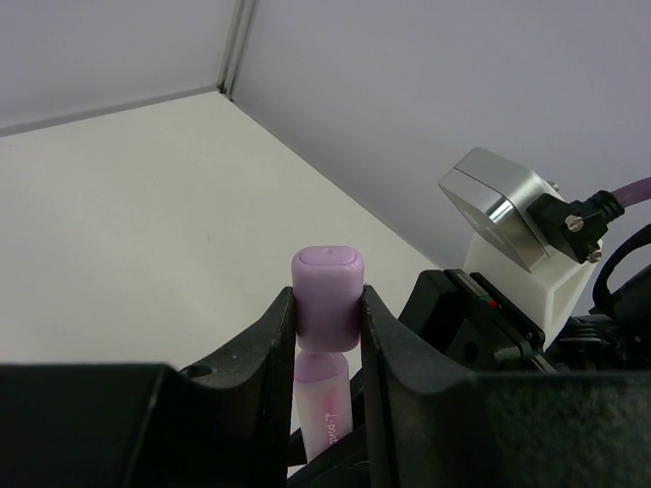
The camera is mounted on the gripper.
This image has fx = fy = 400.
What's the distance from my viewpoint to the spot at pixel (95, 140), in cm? Approximately 57.9 centimetres.
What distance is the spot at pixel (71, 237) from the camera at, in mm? I'd say 464 millimetres.
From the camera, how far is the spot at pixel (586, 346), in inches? Maybe 7.3 inches.
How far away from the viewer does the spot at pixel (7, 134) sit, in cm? 54.2 centimetres or so.
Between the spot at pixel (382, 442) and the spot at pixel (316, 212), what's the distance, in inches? It comes to 24.0 inches.
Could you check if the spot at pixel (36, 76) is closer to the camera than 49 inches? Yes.
